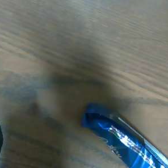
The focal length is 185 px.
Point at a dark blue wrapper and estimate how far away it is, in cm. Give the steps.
Pixel: (130, 145)
Edge pixels: (115, 154), (136, 131)
Apparent size = √((136 - 115)² + (154 - 131)²) = 31 px
Physical size ≈ 3.2 cm
Distance = focal length · physical size / apparent size = 185 · 3.2 / 31 = 19.1 cm
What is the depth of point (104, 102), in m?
0.208
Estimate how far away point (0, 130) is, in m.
0.098
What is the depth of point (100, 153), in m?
0.187
